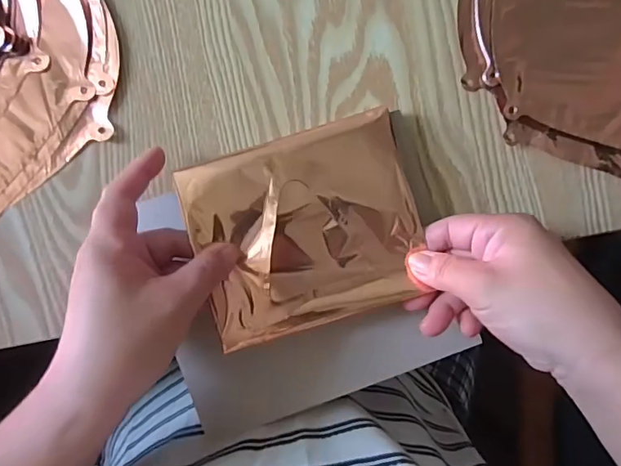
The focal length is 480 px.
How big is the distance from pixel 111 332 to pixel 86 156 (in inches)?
5.21

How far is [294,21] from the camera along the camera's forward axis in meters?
0.319

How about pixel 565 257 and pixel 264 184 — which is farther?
pixel 264 184

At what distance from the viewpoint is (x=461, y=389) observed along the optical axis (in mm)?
518

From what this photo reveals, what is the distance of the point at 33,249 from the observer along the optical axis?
30.8 cm

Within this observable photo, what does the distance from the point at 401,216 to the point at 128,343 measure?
0.576 ft

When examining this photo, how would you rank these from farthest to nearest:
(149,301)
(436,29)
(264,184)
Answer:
(436,29) → (264,184) → (149,301)

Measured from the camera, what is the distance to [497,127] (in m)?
0.326

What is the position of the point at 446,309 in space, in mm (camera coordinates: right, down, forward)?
(84, 47, 298)

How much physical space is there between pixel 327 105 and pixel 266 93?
41 millimetres

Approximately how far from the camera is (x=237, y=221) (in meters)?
0.295

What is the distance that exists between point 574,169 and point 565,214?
1.23 inches

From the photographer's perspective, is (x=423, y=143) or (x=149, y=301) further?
(x=423, y=143)

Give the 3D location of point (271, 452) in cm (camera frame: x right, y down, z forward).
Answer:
(-2.4, 13.4, 29.2)

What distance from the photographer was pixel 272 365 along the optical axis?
0.325 metres

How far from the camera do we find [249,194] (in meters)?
0.296

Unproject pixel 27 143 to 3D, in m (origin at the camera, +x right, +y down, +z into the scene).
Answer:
(-0.186, -0.059, 0.310)

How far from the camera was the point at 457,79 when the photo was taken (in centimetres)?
32.5

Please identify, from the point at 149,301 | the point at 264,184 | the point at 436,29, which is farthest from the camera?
the point at 436,29

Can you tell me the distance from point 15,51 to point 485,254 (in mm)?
318

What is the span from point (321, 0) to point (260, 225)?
157 mm

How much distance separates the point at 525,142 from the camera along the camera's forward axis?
0.324 meters

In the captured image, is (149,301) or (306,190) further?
(306,190)
